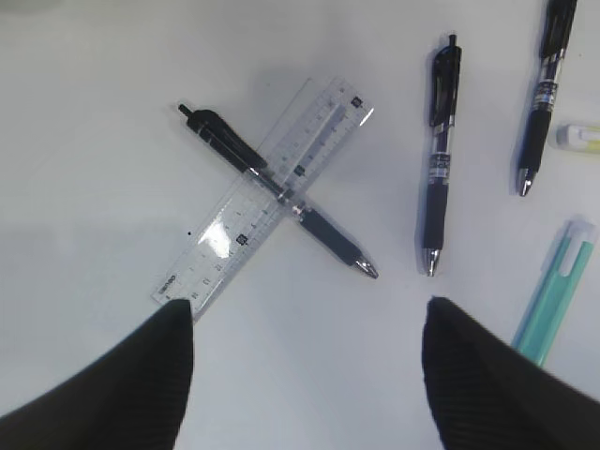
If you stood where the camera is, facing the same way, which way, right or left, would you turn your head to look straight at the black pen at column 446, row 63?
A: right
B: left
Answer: A
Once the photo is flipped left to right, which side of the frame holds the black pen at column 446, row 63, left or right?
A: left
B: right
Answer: A
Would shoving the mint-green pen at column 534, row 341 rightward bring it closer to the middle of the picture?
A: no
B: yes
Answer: A
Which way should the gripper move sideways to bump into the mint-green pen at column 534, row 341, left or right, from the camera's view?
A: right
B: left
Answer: A
